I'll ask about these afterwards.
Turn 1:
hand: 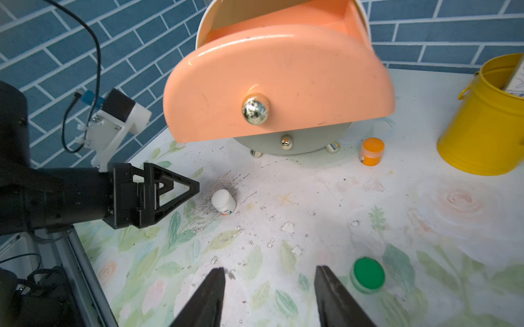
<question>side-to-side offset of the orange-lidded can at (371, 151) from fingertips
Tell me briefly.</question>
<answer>Looks like 17.1 centimetres right.</answer>
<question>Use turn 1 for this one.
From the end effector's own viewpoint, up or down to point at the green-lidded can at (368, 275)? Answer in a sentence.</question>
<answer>Head down to aim at the green-lidded can at (368, 275).</answer>
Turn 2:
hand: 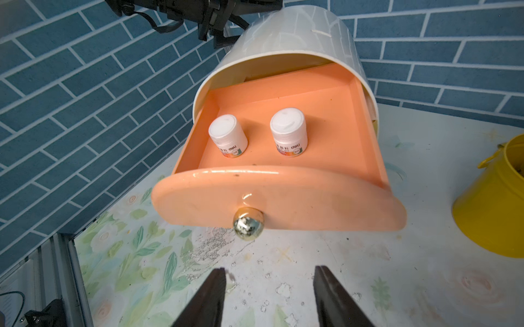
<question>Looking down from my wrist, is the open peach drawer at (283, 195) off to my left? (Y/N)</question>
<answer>N</answer>
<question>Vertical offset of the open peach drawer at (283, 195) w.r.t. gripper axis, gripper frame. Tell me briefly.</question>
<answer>2.5 centimetres up relative to the gripper axis.</answer>
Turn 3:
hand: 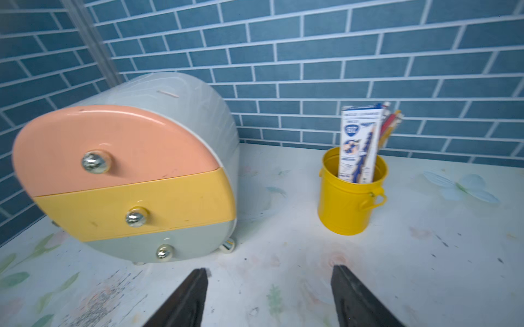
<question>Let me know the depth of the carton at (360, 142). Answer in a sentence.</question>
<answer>The carton at (360, 142) sits about 26.4 centimetres away.</answer>
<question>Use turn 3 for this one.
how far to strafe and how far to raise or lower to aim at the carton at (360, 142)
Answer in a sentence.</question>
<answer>Slide 13.5 centimetres right and 0.3 centimetres up.</answer>
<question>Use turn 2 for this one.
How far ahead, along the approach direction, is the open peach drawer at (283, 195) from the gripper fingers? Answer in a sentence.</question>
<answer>I'd say 3.1 centimetres.</answer>
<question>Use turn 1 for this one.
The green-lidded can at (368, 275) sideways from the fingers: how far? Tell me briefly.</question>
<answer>Around 11.5 centimetres right.</answer>
